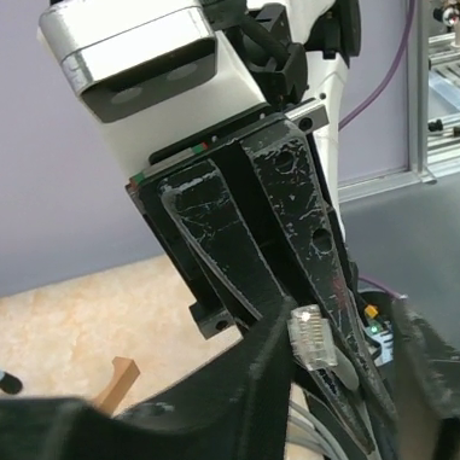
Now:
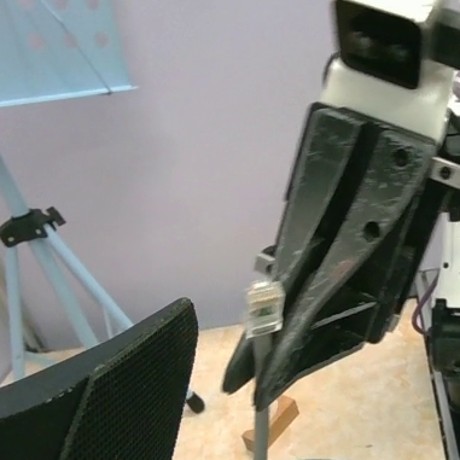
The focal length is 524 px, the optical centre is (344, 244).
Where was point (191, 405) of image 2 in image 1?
[3, 385]
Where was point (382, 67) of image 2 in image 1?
moved
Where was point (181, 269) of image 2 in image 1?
out of view
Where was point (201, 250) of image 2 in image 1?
out of view
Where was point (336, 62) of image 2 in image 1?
moved
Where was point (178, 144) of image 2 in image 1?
out of view
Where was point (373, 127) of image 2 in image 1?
moved
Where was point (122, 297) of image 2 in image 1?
out of view
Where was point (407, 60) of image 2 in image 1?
moved
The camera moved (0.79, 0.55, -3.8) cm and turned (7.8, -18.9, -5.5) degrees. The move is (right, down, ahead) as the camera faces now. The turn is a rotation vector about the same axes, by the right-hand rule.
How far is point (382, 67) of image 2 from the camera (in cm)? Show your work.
Same point in image 1: it moved, so can't triangulate
Depth ~ 22.0 cm
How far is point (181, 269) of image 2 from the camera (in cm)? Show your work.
Same point in image 1: out of view, so can't triangulate
Depth ~ 89.8 cm
